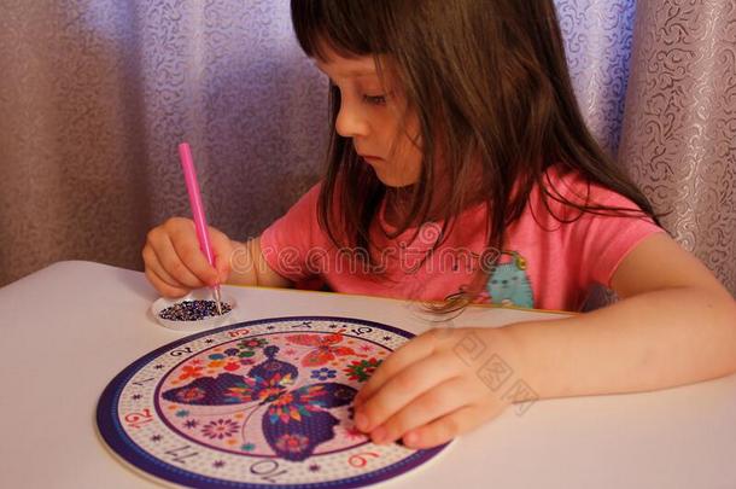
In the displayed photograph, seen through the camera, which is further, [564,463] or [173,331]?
[173,331]

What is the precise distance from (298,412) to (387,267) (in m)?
0.45

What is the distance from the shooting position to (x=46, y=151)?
1316 millimetres

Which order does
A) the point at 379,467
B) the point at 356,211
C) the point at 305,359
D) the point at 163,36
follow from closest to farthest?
the point at 379,467 < the point at 305,359 < the point at 356,211 < the point at 163,36

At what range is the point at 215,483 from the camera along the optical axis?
0.38 meters

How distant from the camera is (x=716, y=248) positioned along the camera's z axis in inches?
39.0

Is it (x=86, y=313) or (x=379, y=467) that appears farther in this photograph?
(x=86, y=313)

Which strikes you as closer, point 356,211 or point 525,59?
point 525,59

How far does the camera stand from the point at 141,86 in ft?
4.06

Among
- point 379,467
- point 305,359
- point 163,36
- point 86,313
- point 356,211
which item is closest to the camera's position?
point 379,467

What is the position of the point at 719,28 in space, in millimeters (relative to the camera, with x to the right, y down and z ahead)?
(481, -295, 906)

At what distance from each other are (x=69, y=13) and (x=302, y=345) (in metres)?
0.98

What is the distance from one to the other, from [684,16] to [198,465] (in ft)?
2.82

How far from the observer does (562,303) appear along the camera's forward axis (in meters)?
0.82

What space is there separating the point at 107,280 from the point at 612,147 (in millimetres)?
769

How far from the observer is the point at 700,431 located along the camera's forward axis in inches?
17.3

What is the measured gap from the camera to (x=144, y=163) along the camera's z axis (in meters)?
1.31

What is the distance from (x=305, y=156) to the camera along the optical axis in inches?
46.9

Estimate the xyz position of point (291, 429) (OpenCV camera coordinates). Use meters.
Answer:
(-0.05, 0.12, 0.43)

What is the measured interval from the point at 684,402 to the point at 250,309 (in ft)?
1.30

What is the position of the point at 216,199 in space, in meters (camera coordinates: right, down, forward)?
(-0.28, -0.08, 1.24)

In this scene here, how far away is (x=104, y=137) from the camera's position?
4.25ft

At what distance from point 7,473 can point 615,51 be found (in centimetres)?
95
